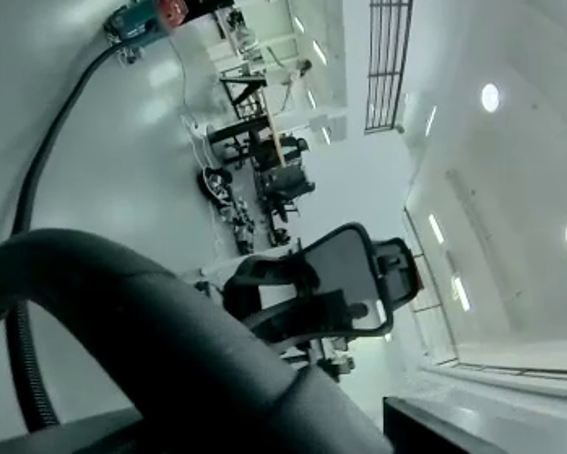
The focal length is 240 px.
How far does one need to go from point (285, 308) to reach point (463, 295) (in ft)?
30.053

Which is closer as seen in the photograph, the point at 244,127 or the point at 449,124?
the point at 244,127

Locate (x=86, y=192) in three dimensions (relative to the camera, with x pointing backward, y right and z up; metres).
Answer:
(-0.927, -0.847, 0.184)

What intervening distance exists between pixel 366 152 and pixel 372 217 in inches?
72.06

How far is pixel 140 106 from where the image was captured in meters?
1.547

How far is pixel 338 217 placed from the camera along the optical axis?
5275 millimetres

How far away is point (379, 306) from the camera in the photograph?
3.002ft

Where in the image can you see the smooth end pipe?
[195,344]

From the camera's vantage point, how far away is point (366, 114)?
19.026 ft

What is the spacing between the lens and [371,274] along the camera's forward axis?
964mm

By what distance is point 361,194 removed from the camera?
5.421m

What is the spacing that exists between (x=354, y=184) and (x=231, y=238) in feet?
12.295

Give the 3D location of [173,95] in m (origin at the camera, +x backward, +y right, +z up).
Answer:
(-2.150, -1.013, 1.260)

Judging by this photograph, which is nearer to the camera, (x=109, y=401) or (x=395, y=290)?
(x=109, y=401)

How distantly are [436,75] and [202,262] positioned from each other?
22.194 ft

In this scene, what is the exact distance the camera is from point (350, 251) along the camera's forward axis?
42.22 inches

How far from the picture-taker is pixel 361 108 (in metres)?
5.606

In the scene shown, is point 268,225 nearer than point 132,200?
No
